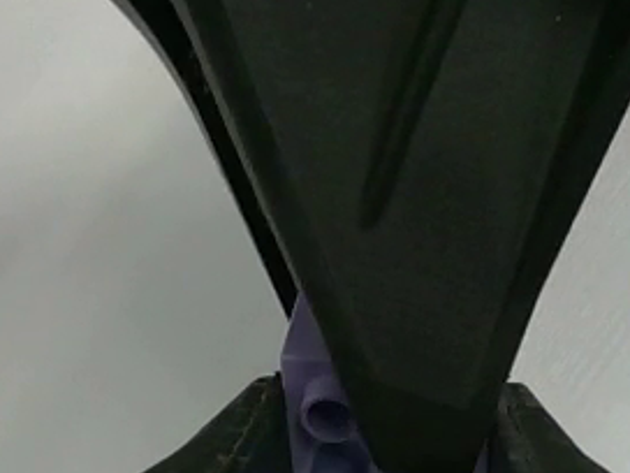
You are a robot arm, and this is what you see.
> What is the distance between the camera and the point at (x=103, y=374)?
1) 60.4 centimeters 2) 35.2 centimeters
2
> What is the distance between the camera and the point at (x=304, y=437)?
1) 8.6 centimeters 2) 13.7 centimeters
2
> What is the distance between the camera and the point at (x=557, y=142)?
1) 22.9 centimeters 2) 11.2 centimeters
2
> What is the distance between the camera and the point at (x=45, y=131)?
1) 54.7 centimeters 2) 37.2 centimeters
2
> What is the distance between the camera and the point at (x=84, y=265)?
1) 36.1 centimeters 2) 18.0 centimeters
1
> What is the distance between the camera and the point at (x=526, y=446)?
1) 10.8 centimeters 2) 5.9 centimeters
1
